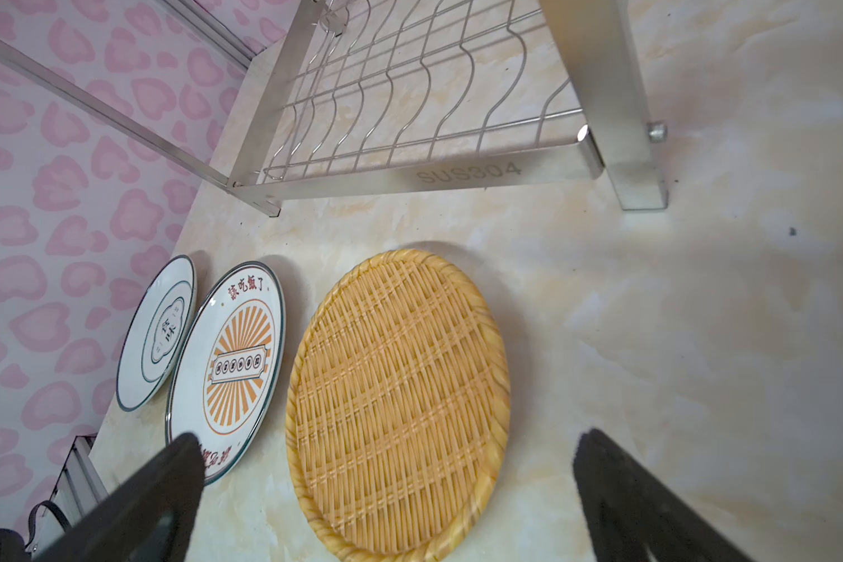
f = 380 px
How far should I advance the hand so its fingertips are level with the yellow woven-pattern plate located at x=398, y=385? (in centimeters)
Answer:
12.1 cm more.
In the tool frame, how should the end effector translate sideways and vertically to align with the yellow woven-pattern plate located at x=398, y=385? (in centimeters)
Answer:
Go 0.8 cm right and 10.5 cm down.
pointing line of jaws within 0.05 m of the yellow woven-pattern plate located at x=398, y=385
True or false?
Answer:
False.
